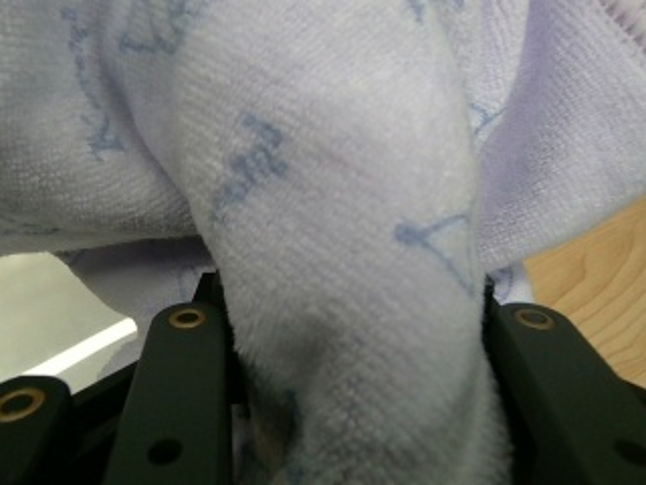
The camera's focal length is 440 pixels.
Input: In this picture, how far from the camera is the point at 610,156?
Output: I'd say 7.9cm.
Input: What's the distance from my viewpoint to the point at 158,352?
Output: That's 6.7cm.
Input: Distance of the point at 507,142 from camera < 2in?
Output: No.
